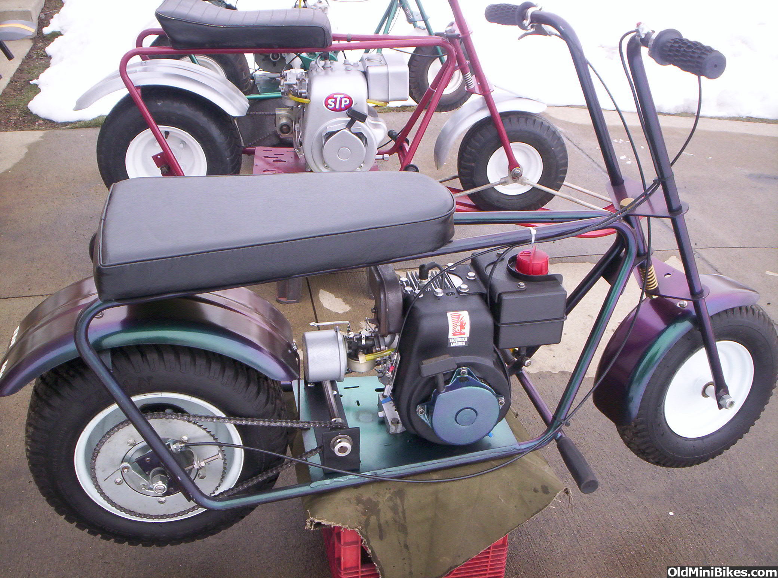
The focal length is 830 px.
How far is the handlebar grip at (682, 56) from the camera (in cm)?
114.5
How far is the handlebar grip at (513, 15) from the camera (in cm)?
144.0
